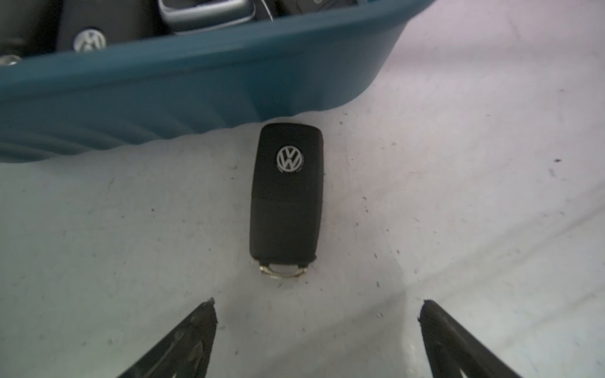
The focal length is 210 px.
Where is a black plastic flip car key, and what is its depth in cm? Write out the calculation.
Pixel: (288, 167)
Edges: (251, 198), (321, 202)
Size in pixels = √((321 - 251)² + (202 - 198)²) = 70 px
Real size ≈ 3.1 cm
Depth = focal length · real size / size in pixels = 210 · 3.1 / 70 = 9.3 cm
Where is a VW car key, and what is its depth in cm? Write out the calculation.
Pixel: (186, 14)
Edges: (161, 16), (253, 16)
Size in pixels = 253 - 161 = 92 px
Real size ≈ 3.6 cm
Depth = focal length · real size / size in pixels = 210 · 3.6 / 92 = 8.2 cm
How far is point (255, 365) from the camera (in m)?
0.10
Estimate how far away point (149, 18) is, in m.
0.09
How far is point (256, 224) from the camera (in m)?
0.09
